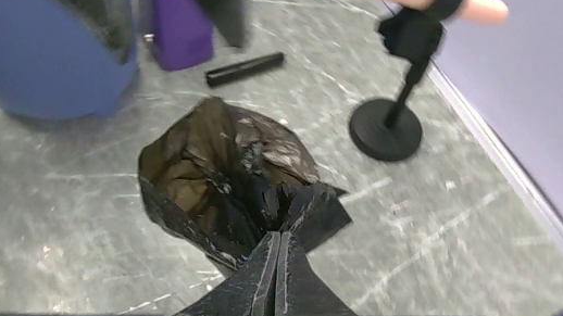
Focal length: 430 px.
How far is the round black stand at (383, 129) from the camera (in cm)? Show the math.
Actual span ≈ 10.8 cm
Endpoints: (352, 114), (419, 147)
Span in the image = √((419 − 352)² + (147 − 114)²) = 75 px
Depth = focal length × actual span / span in the image = 430 × 10.8 / 75 = 61.9 cm
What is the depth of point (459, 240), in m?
0.563
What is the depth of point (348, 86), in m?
0.667
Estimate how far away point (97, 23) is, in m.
0.180
